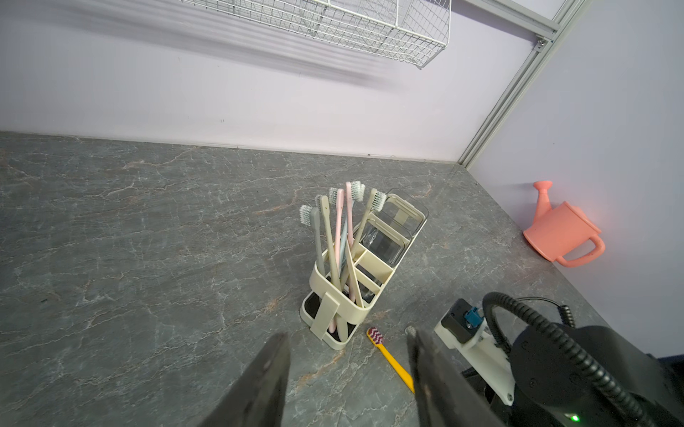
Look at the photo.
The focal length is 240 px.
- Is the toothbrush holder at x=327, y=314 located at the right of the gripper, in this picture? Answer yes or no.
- no
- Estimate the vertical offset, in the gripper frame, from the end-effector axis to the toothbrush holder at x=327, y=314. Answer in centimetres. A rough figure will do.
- down by 14 centimetres
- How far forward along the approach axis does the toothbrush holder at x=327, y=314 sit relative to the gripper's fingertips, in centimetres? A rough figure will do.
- 14 centimetres
